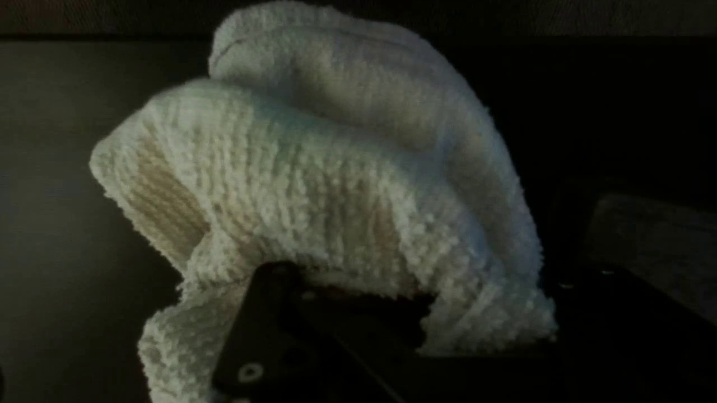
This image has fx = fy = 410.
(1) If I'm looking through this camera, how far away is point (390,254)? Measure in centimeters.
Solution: 11.6 centimeters
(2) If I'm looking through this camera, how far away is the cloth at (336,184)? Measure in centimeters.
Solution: 11.2 centimeters
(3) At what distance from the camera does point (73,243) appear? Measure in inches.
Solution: 6.5 inches
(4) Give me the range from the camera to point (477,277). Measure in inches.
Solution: 4.1 inches
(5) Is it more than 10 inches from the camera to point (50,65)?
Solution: nope
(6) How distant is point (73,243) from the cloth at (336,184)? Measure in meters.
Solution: 0.124 meters
